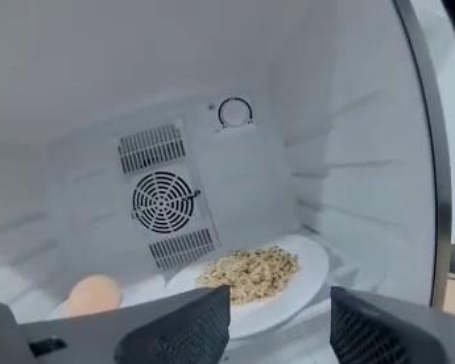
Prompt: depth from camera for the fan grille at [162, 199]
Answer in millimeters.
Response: 270 mm

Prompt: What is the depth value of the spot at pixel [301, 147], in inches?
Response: 7.9 in

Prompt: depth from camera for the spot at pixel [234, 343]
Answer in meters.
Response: 0.113 m

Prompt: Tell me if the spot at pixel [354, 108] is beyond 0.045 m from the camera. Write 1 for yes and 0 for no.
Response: 1

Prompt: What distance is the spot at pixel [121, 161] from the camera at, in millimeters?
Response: 267 mm

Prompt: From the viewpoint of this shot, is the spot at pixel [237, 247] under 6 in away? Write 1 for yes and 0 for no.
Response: 0

